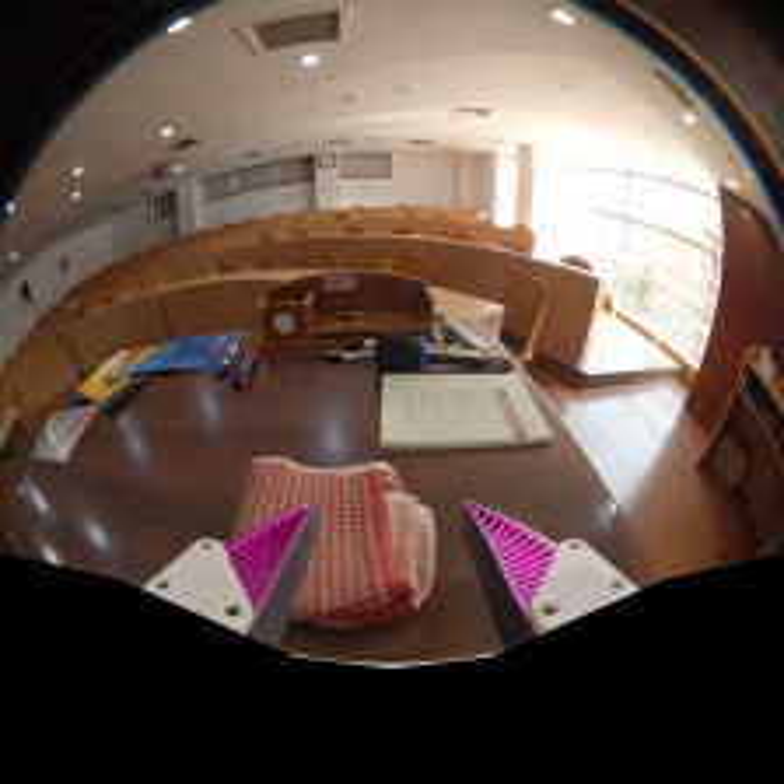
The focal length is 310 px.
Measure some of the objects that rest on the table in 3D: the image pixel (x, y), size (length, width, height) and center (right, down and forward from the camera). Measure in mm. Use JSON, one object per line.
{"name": "red checkered cloth", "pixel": [372, 561], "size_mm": [199, 184, 80], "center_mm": [-60, 135, 259]}

